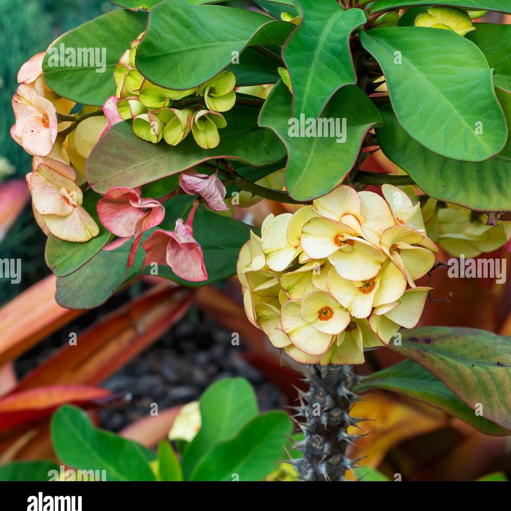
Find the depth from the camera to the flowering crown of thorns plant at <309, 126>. 55.6 cm
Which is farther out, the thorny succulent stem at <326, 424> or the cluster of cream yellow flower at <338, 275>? The thorny succulent stem
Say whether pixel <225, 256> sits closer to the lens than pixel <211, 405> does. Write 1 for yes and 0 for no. 1
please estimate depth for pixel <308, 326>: 56.5 cm
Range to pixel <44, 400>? 90.4 cm
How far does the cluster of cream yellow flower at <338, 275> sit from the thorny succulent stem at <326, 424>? 15.4 cm
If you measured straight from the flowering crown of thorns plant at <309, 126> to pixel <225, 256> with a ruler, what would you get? 17.1 cm
